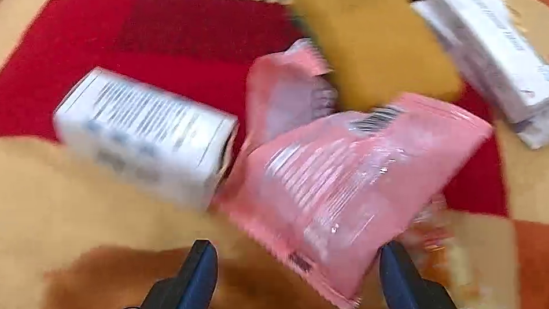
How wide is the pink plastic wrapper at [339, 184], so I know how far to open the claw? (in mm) Approx. 53 millimeters
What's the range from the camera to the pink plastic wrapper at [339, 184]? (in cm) Approx. 12.3 centimeters
